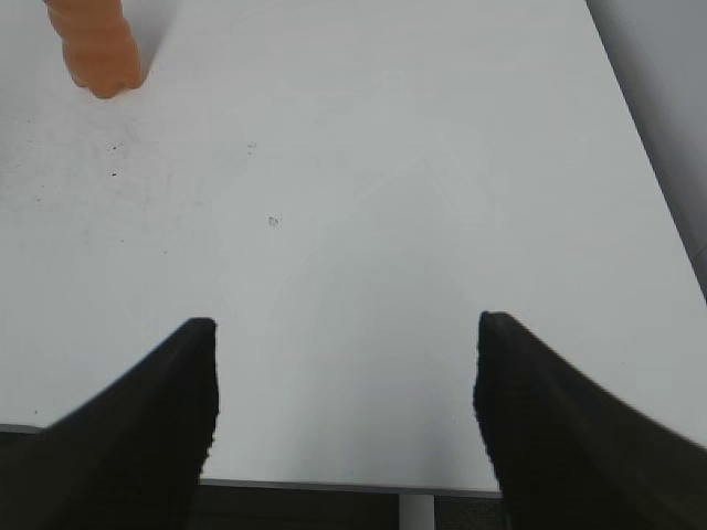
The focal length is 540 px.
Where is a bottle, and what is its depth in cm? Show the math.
Position in the image: (102, 57)
Endpoints: (63, 54), (130, 30)
Size in pixels = √((130 - 63)² + (54 - 30)²) = 71 px
Physical size ≈ 5.7 cm
Depth = focal length · physical size / size in pixels = 540 · 5.7 / 71 = 43.4 cm
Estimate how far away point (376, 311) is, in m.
0.378
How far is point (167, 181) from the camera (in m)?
0.435
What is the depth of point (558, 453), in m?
0.079
